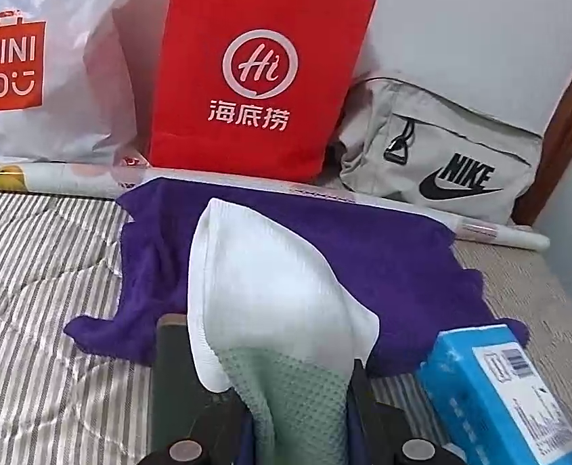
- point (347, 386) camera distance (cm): 10.2
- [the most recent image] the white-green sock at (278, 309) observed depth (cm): 11.0
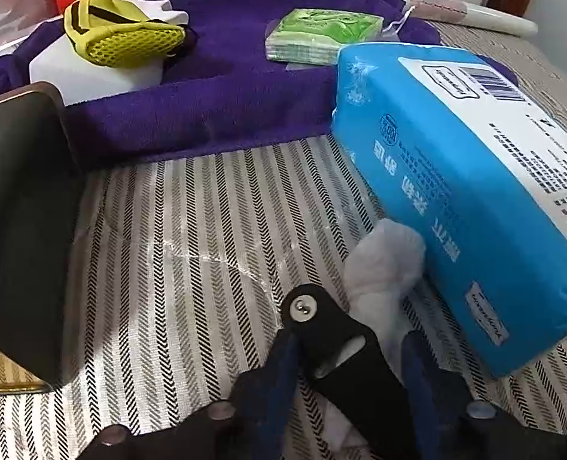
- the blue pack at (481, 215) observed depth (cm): 10.1
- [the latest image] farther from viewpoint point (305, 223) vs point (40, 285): point (305, 223)
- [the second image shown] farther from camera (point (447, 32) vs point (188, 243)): point (447, 32)
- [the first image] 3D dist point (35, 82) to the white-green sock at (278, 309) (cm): 38.3
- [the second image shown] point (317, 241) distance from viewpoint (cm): 16.0
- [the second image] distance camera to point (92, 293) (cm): 14.1
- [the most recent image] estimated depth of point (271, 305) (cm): 14.0
